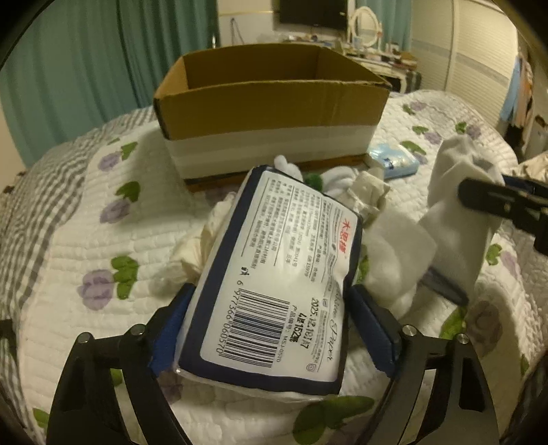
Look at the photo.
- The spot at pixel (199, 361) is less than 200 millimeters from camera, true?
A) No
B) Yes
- B
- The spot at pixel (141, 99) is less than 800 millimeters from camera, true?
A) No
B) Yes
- A
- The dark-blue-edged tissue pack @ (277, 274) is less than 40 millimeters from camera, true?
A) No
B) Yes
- A
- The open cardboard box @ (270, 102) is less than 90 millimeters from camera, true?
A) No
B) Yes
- A
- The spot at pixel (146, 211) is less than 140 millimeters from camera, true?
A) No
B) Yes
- A
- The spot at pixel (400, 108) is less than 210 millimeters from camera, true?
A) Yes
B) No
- B
